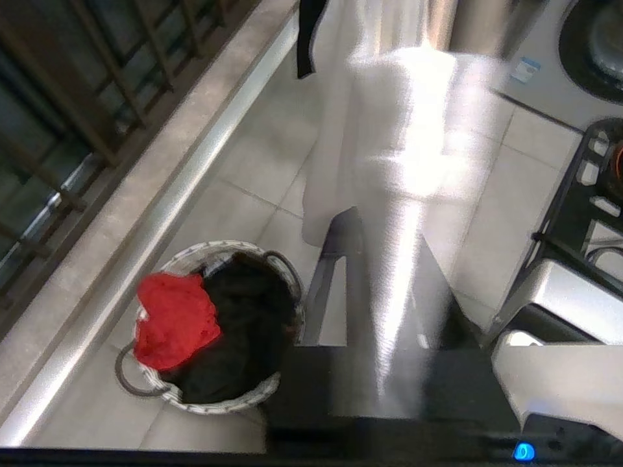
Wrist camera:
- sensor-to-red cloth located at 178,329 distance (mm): 880
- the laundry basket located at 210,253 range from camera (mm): 978
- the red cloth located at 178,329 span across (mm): 163
